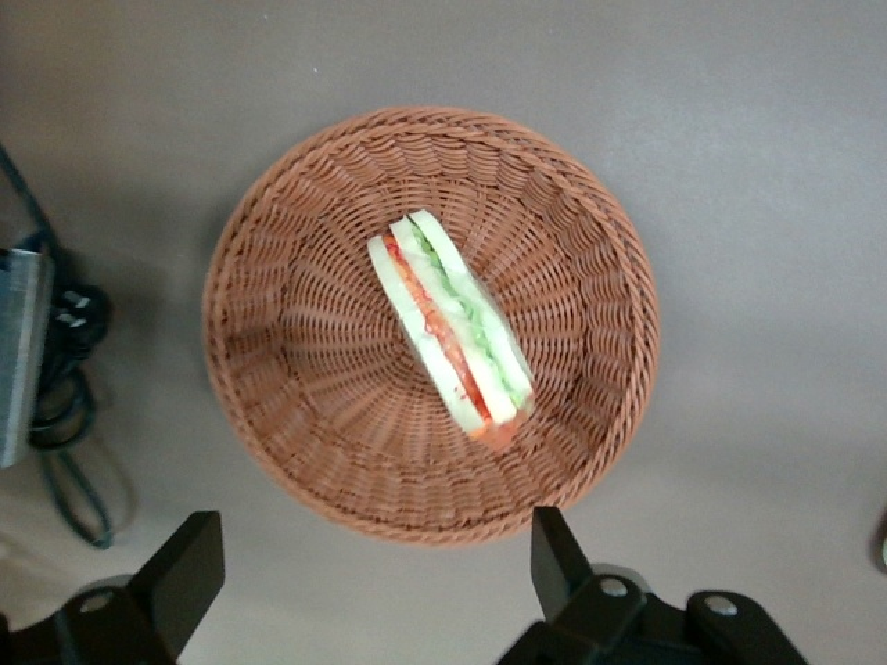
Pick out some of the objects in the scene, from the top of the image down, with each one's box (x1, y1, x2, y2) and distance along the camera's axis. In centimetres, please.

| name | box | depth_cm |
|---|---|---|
| brown wicker basket | [204, 108, 658, 544] | 39.7 |
| wrapped sandwich | [367, 211, 534, 452] | 28.4 |

